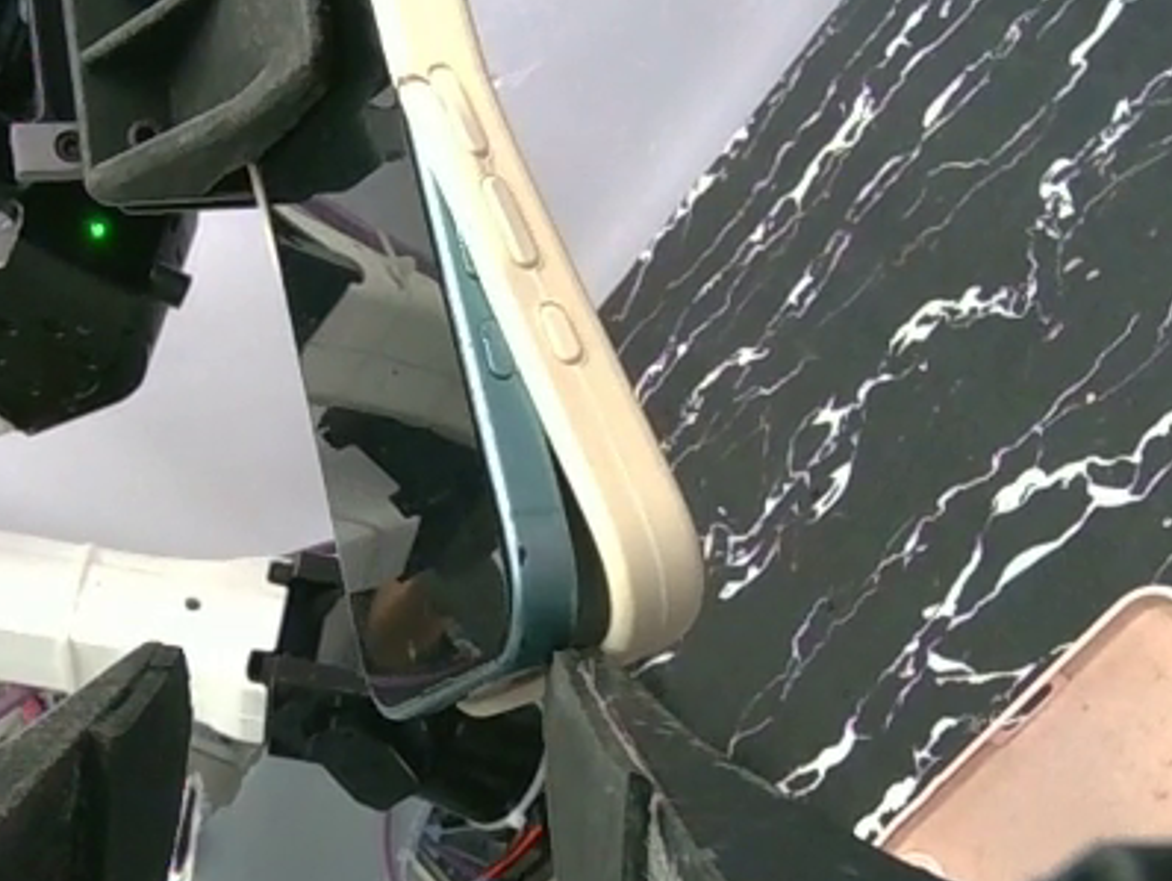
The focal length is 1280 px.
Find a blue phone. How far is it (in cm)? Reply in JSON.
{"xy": [428, 431], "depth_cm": 16.0}
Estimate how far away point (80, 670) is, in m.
0.519
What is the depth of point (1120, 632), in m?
0.368
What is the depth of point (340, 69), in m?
0.167
